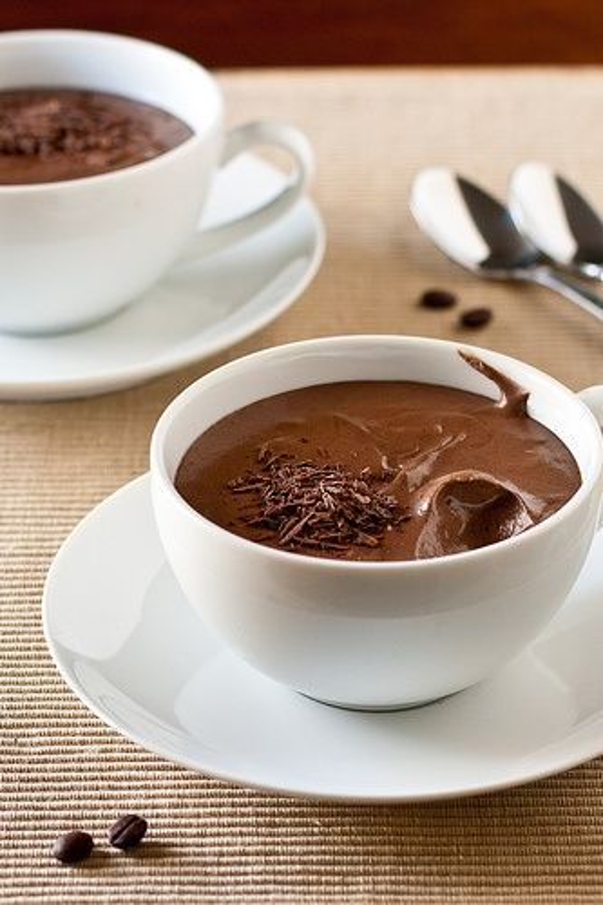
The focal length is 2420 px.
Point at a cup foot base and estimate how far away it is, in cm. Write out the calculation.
Pixel: (379, 706)
Edges: (299, 694), (459, 694)
Span in pixels = 459 - 299 = 160 px
True span ≈ 3.6 cm
Depth = focal length × true span / span in pixels = 2420 × 3.6 / 160 = 54.5 cm
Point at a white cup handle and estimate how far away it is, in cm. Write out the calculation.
Pixel: (268, 207)
Edges: (187, 263), (294, 127)
Span in pixels = √((294 - 187)² + (263 - 127)²) = 173 px
True span ≈ 5.6 cm
Depth = focal length × true span / span in pixels = 2420 × 5.6 / 173 = 78.3 cm
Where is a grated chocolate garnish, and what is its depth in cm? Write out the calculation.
Pixel: (315, 504)
Edges: (229, 485), (402, 520)
Span in pixels = √((402 - 229)² + (520 - 485)²) = 177 px
True span ≈ 3.9 cm
Depth = focal length × true span / span in pixels = 2420 × 3.9 / 177 = 53.3 cm
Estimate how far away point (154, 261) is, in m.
0.738
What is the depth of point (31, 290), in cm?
71.9
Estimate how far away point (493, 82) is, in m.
0.931
